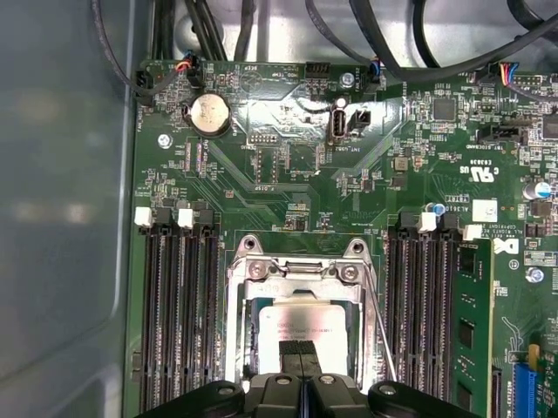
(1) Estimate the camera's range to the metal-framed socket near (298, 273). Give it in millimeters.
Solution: Its depth is about 173 millimeters.
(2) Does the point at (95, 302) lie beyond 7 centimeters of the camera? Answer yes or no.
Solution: Yes
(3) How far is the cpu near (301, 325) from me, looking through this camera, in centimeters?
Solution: Its depth is about 17 centimeters.
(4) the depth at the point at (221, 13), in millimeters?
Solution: It's 200 millimeters away.
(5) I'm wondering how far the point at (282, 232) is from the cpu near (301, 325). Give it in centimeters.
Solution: It's about 5 centimeters.
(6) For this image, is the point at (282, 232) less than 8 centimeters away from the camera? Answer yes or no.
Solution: No
